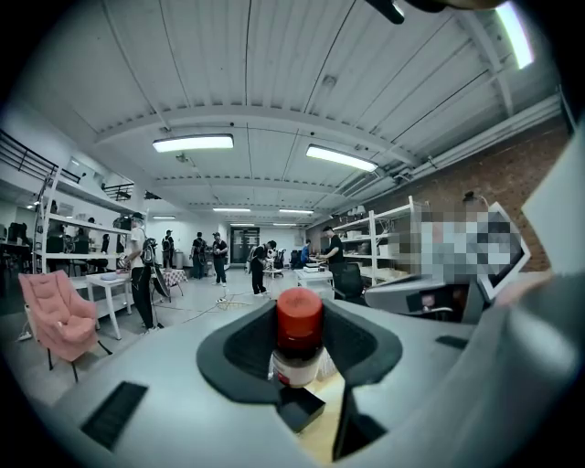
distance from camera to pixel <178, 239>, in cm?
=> About 458.0cm from the camera.
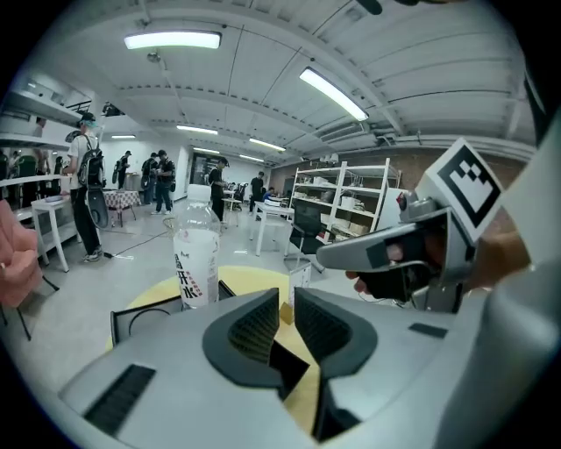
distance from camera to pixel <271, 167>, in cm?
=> About 552.6cm from the camera.
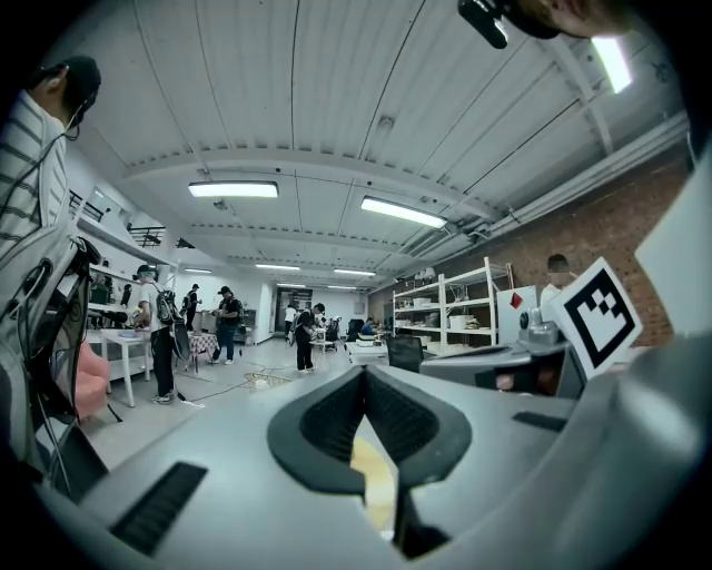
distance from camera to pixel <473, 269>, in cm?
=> About 296.3cm from the camera.
